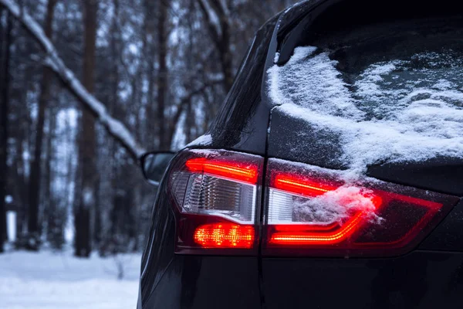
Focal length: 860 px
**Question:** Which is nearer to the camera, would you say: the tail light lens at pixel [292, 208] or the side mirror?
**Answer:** the tail light lens

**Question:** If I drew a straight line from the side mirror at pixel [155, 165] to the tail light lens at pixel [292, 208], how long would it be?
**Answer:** about 1.51 m

